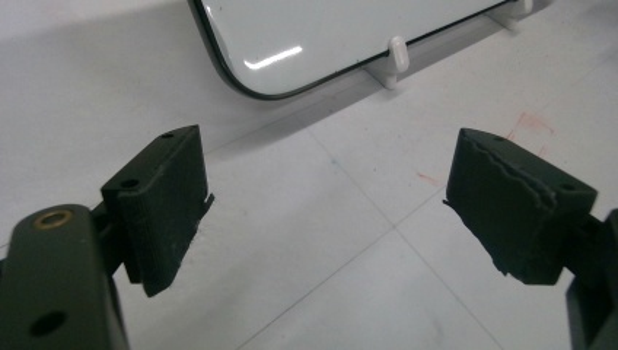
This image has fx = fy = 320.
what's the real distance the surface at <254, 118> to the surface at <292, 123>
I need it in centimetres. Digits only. 2.3
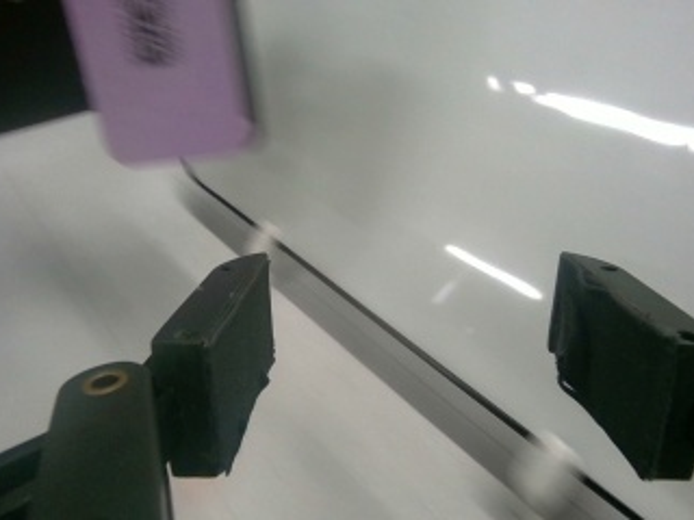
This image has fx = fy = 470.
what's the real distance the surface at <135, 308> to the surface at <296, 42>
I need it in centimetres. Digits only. 17.1
